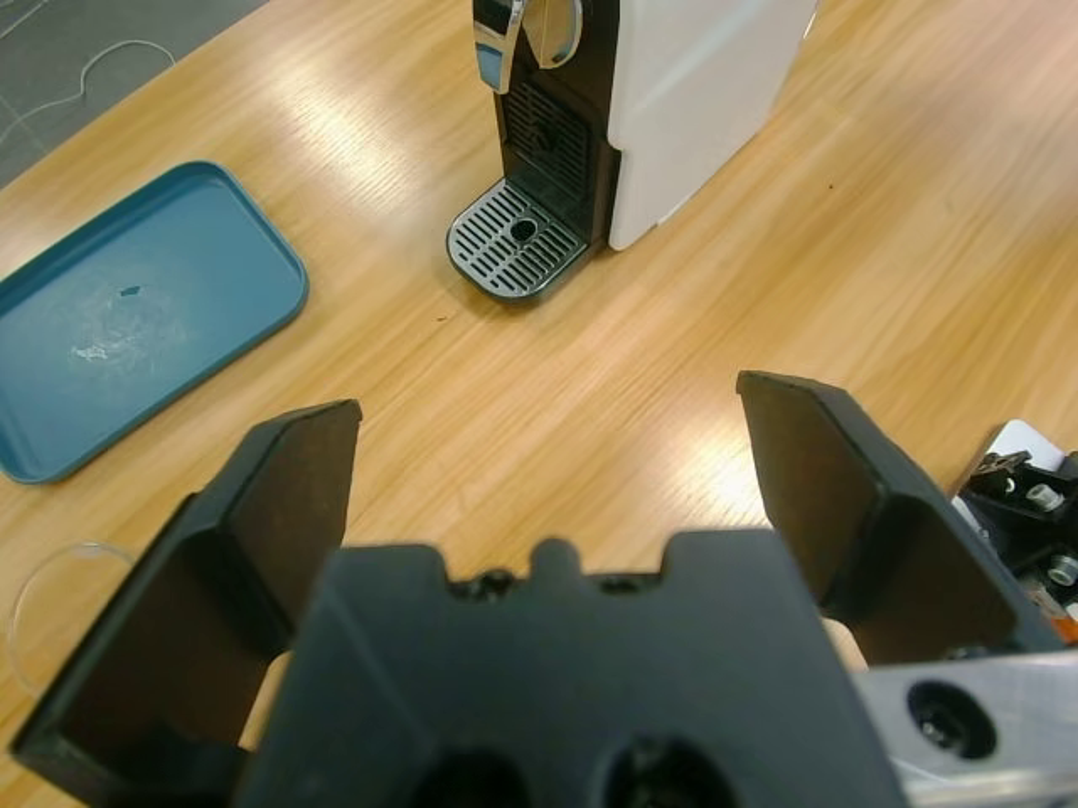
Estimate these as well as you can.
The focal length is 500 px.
The grate at pixel (507, 243) measures 8 centimeters across.
The nearer to the camera, of the white coffee machine at pixel (627, 100) and the grate at pixel (507, 243), is the white coffee machine.
